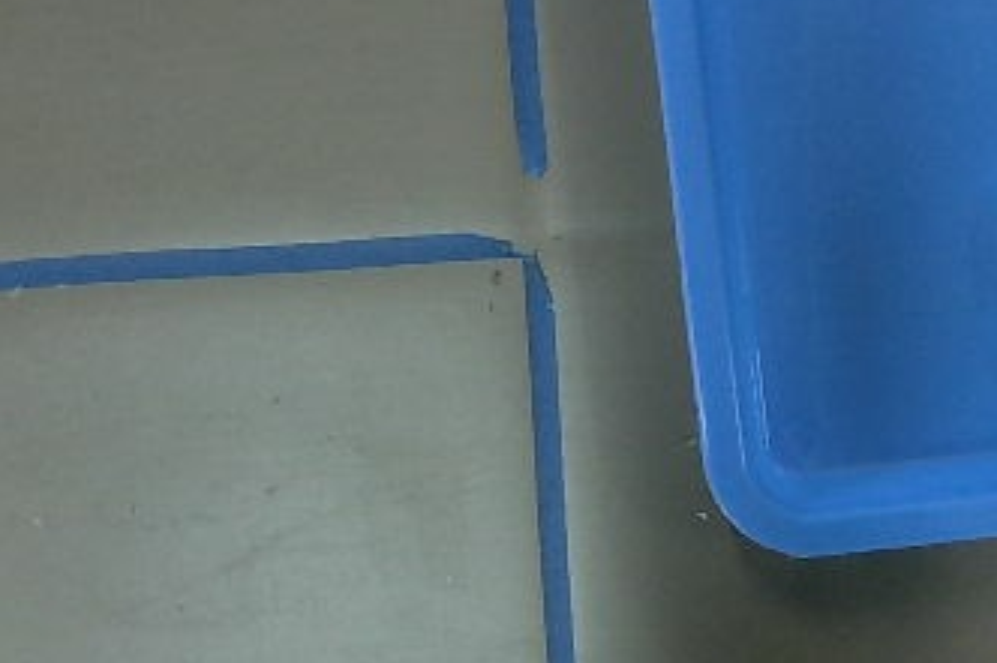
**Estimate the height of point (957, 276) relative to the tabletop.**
Its height is 0.000m.

